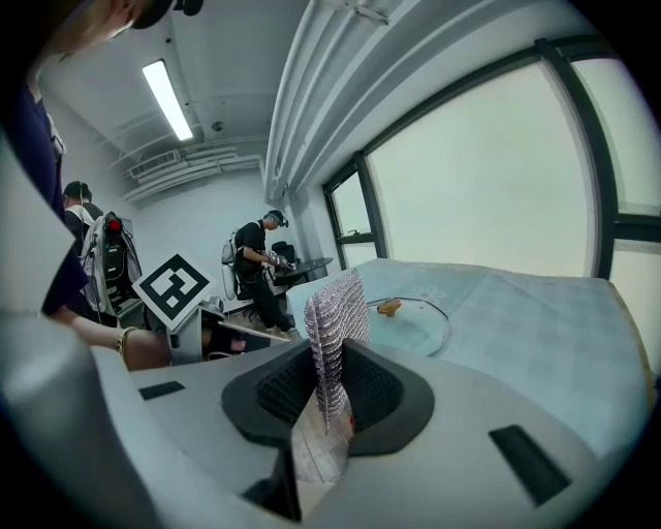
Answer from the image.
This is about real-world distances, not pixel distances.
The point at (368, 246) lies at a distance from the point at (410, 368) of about 188.1 cm.
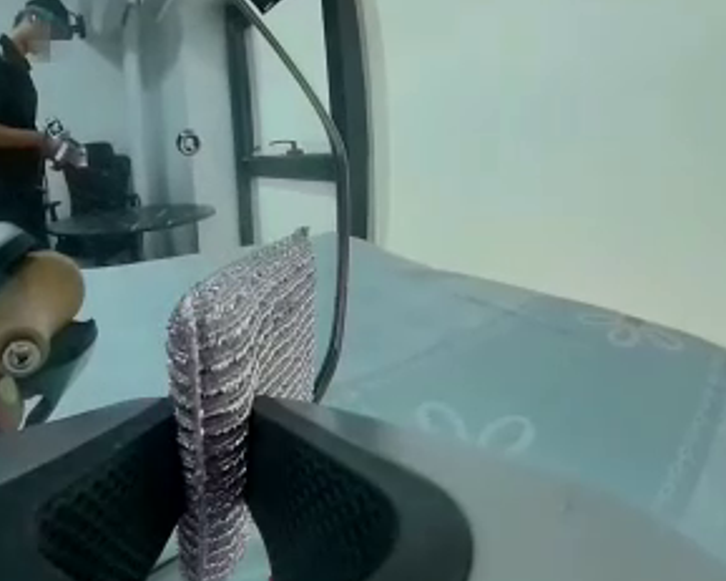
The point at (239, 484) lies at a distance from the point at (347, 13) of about 138.6 cm.
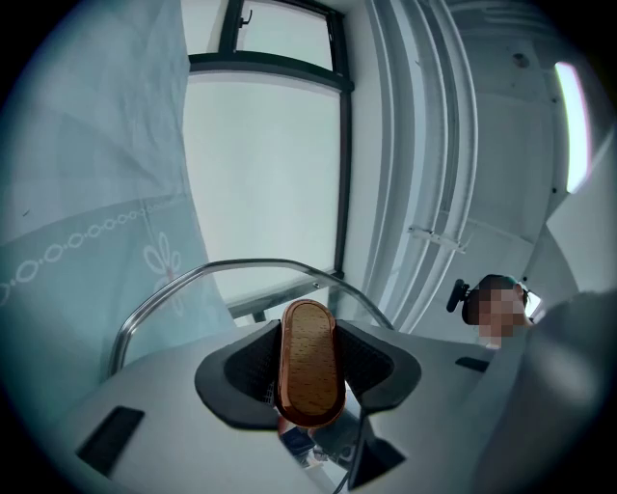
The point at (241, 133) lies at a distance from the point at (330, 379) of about 106.5 cm.
